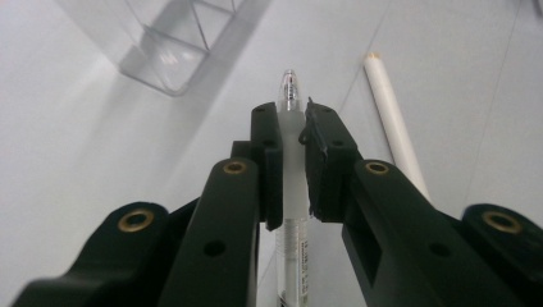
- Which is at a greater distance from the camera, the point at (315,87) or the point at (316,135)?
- the point at (315,87)
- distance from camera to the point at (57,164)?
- about 18.6 cm
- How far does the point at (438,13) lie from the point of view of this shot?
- about 21.7 cm
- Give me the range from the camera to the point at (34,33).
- about 22.4 cm
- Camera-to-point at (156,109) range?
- about 19.7 cm
